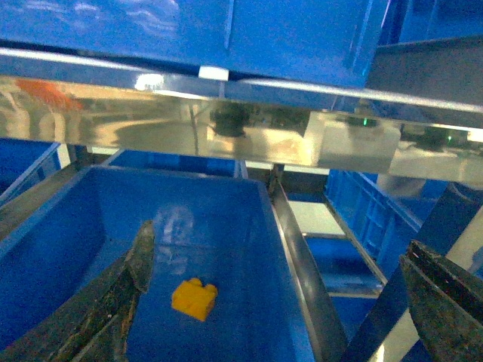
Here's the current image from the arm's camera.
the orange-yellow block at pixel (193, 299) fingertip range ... 44.5 cm
